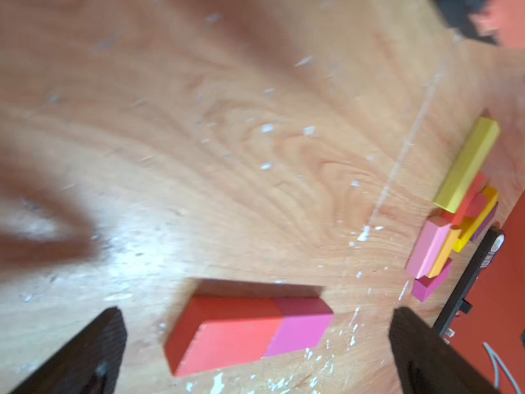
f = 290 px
Quick check: width of the red block at pixel <224, 331>?
1: 2 cm 2: 7 cm 3: 13 cm 4: 4 cm
4
Need the red block at pixel <224, 331>'s length.
1: 30 cm 2: 64 cm 3: 6 cm 4: 14 cm
3
Is it the yellow block at pixel <483, 135> or the red block at pixel <224, 331> that's farther from the camera?
1: the red block 2: the yellow block
2
